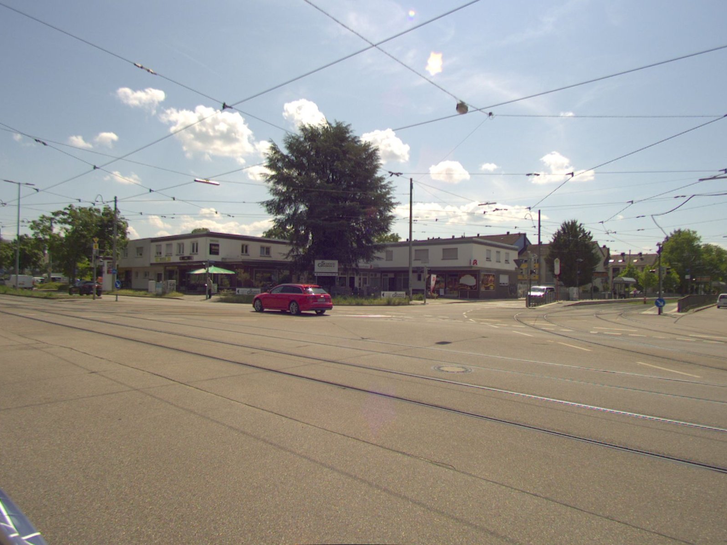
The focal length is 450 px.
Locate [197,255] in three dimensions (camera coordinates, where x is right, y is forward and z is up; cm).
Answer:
(-1921, 5215, 186)

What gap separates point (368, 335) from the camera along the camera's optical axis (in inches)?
539

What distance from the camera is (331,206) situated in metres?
42.9

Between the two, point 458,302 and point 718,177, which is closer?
point 718,177

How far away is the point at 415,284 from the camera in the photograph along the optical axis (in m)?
60.8

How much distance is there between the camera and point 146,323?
54.7ft

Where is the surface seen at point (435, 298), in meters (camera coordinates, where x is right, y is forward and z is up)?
(7.47, 47.37, -2.57)

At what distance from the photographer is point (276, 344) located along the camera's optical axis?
11.4m

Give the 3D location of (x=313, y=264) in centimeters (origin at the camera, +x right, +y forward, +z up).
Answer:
(-540, 4902, 86)

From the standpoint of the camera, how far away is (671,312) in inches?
1212

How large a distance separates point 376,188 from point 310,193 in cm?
721

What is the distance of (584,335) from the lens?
1519 centimetres

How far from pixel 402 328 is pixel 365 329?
1.41 meters

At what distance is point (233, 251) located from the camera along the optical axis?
177ft

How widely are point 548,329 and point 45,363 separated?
51.9ft

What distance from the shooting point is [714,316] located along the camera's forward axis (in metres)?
28.1

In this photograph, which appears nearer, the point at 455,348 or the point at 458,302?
the point at 455,348

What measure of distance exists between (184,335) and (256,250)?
147ft

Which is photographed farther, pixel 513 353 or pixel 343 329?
pixel 343 329

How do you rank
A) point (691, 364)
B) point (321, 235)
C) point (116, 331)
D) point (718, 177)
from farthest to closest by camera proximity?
point (321, 235) → point (718, 177) → point (116, 331) → point (691, 364)

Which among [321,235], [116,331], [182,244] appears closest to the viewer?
[116,331]

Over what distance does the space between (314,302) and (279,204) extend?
89.7 feet

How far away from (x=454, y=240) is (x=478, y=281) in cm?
555
